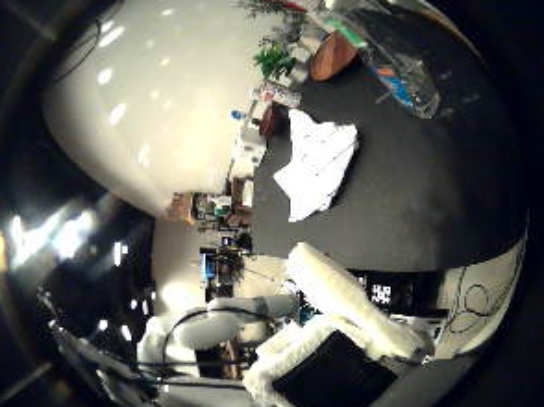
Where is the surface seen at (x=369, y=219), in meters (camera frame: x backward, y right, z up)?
(-0.223, 0.177, -0.029)

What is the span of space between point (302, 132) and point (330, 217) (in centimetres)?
25.3

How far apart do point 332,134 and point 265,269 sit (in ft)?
8.49

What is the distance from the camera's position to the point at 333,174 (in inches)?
10.56

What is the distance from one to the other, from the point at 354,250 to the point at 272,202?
439 millimetres

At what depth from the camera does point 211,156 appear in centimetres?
136.8

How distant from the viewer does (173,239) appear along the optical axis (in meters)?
4.32

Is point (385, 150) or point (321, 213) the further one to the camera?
point (321, 213)

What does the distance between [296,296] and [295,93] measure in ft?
2.69

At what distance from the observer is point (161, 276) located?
3.71 m

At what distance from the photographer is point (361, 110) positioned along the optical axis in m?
0.24

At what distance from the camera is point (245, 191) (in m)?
1.52

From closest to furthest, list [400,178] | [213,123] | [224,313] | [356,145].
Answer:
[400,178] → [356,145] → [224,313] → [213,123]

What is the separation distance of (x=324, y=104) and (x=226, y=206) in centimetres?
148.2

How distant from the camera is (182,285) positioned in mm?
3823

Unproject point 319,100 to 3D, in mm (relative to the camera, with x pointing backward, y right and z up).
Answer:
(-393, 159, 349)

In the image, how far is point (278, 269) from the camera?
2.03 m

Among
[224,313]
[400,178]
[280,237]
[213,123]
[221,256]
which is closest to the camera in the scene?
[400,178]

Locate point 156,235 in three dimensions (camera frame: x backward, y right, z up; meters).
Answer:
(-4.157, -4.242, -1.186)

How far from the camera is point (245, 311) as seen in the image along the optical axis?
1.227ft

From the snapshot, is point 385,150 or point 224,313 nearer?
point 385,150

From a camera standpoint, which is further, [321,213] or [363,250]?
[321,213]

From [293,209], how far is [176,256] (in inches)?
211.71
